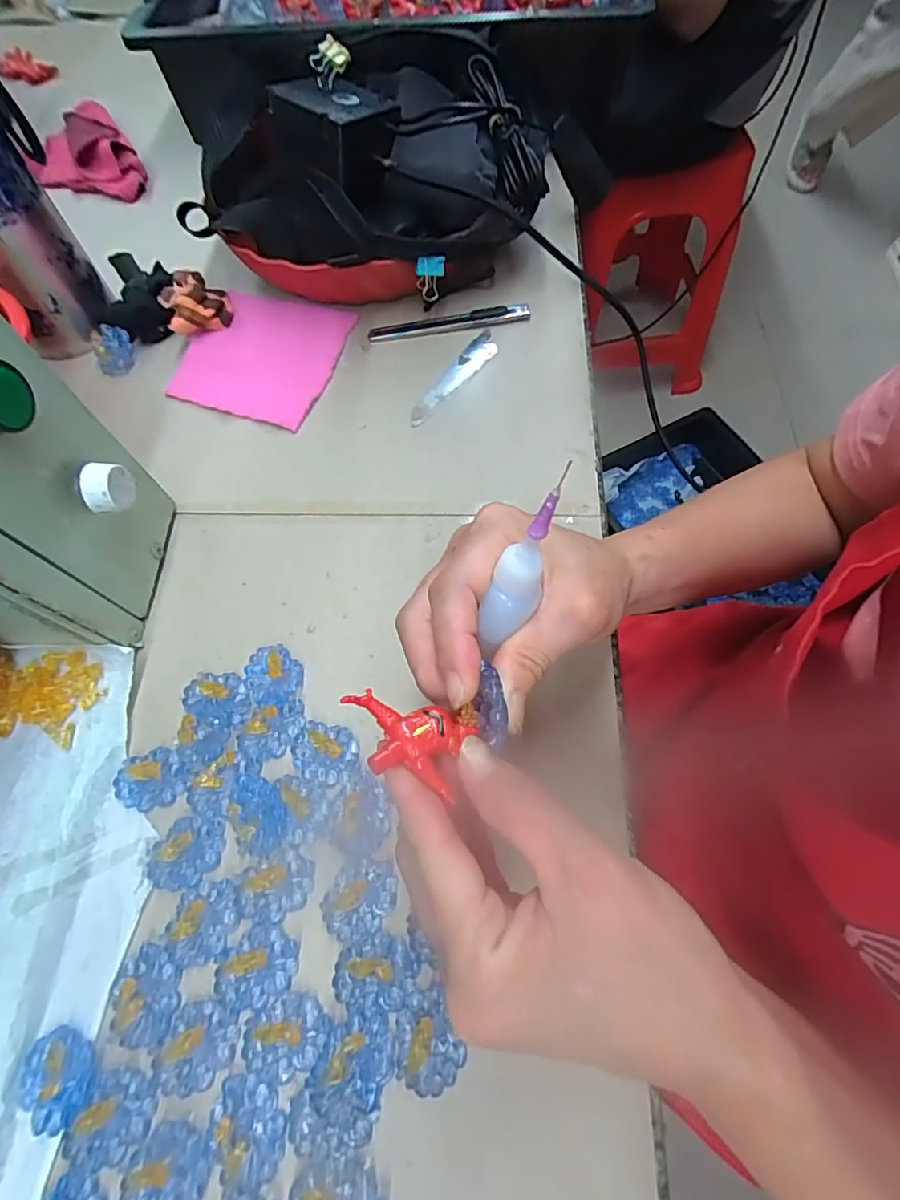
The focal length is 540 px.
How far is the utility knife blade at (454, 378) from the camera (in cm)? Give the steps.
Opposite edges: (491, 339), (410, 421)
Actual size ≈ 8.5 cm
Apparent size = sqrt((491 - 410)^2 + (421 - 339)^2) = 115 px
Distance from the camera = focal length * actual size / apparent size = 540 * 8.5 / 115 = 39.9 cm
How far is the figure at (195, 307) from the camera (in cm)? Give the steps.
Opposite edges: (159, 302), (231, 302)
Actual size ≈ 5.6 cm
Apparent size = 231 - 159 = 72 px
Distance from the camera = focal length * actual size / apparent size = 540 * 5.6 / 72 = 42.0 cm
